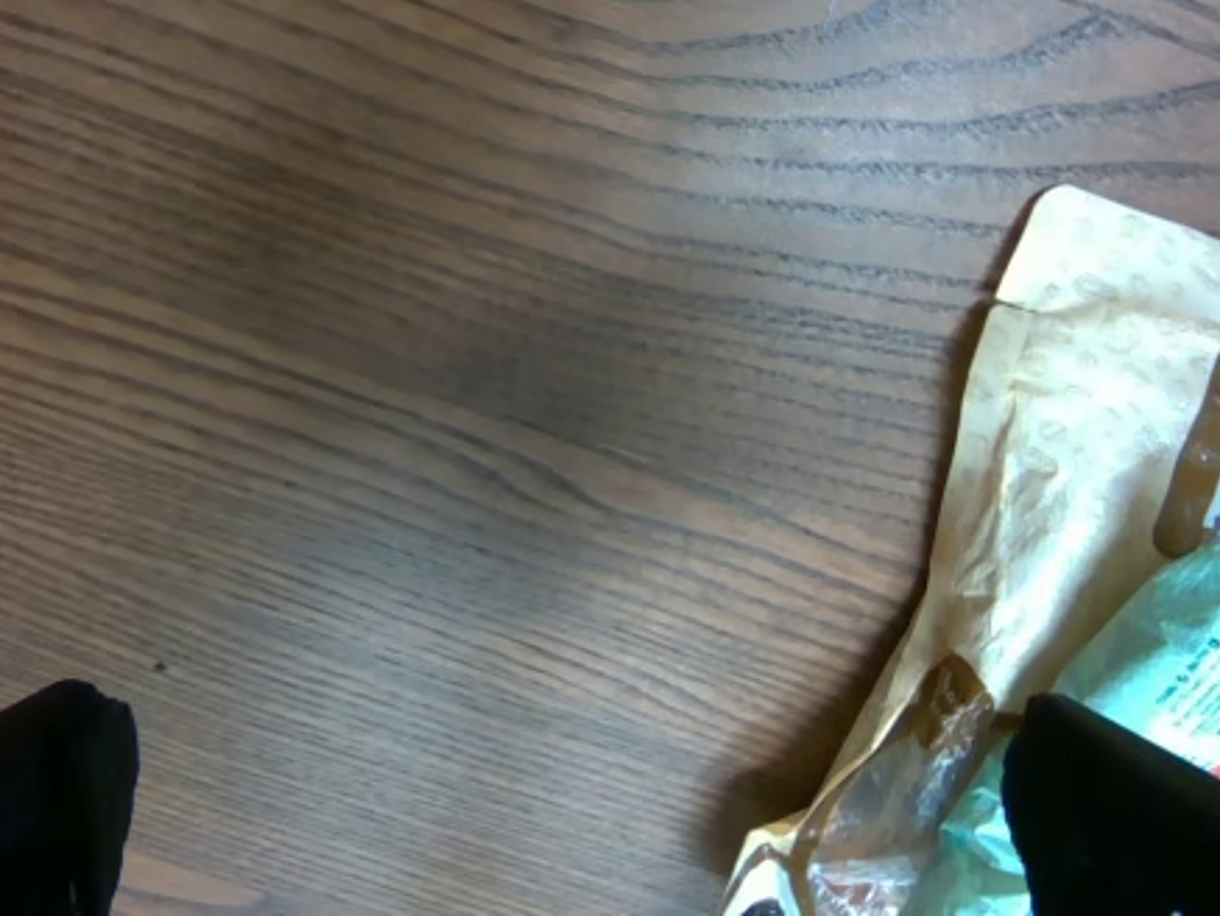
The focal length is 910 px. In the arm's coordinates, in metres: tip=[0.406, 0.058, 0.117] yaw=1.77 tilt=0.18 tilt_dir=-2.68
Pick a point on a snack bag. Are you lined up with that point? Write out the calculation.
Snack bag: pixel (1196, 397)
Spot straight below the gripper: (578, 415)
Offset right in the picture ~ 0.130 m
Offset up in the picture ~ 0.011 m
Picture right, in the arm's axes = (cos(yaw), sin(yaw)) = (cos(1.77), sin(1.77)) = (-0.198, 0.980)
Picture up, in the arm's axes = (-sin(yaw), cos(yaw)) = (-0.980, -0.198)
Move = offset right * picture right + offset up * picture up = 0.130 * (-0.198, 0.980) + 0.011 * (-0.980, -0.198) = (-0.037, 0.125) m
Target = tip + move = (0.406, 0.058) + (-0.037, 0.125) = (0.369, 0.183) m
Distance to move = sqrt((-0.037)**2 + 0.125**2) = 0.130 m
Lined up (within 0.02 m)? 0.130 >= 0.02, so no
